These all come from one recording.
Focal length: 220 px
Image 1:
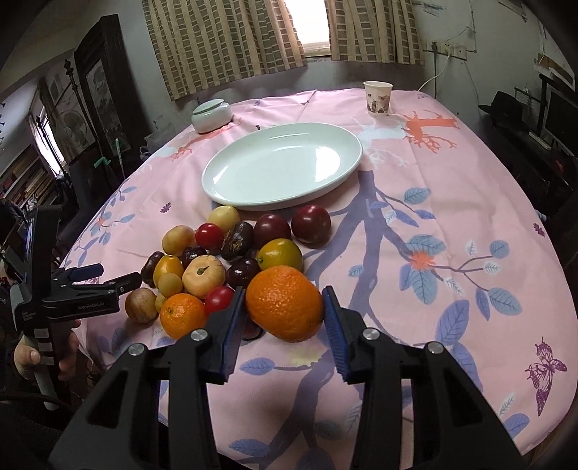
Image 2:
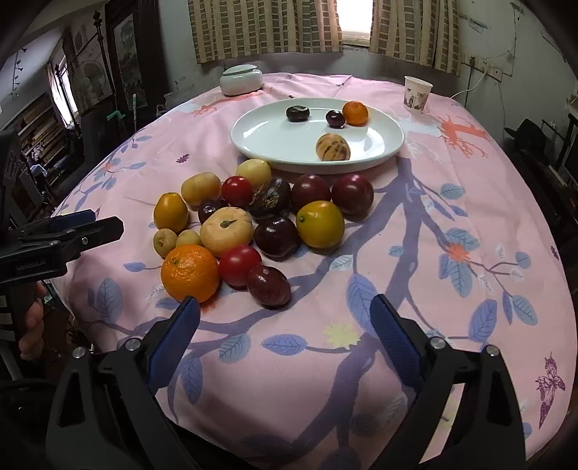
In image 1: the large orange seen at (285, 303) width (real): 0.044 meters
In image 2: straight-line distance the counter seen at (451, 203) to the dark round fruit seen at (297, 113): 0.282 meters
